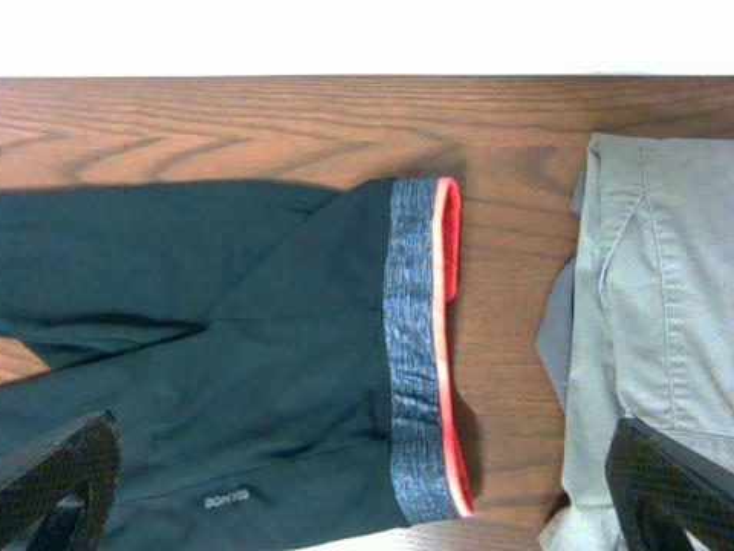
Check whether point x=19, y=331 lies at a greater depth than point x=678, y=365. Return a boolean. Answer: True
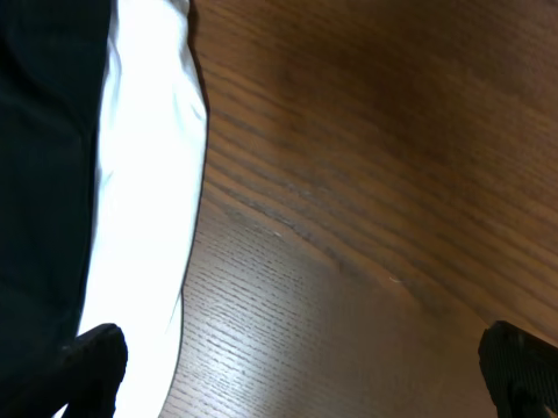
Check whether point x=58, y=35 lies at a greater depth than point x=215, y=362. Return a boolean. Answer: False
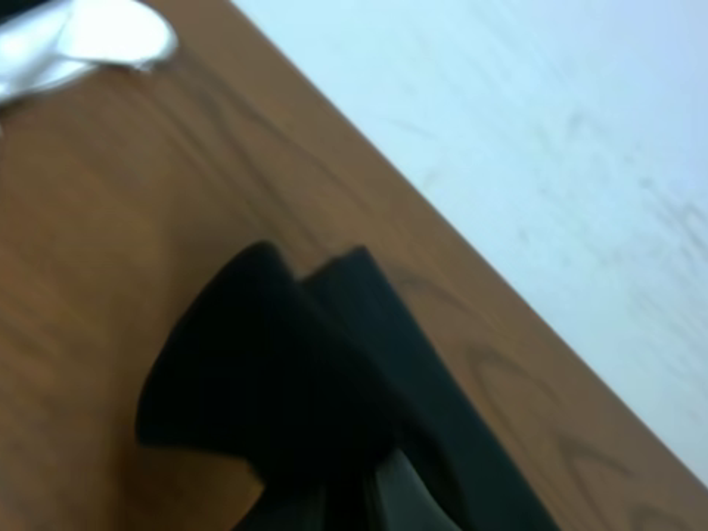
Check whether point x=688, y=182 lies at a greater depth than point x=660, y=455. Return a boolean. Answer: False
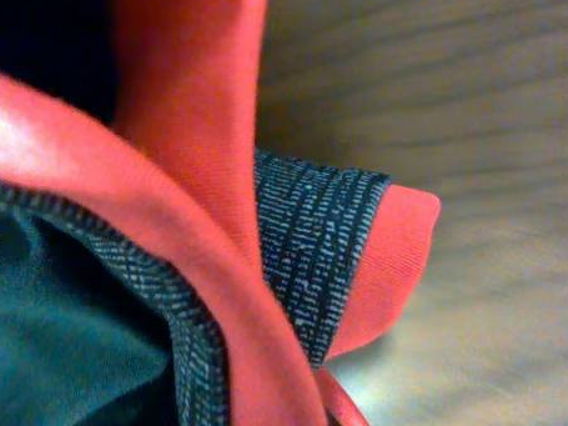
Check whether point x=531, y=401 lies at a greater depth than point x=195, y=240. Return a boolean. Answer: True
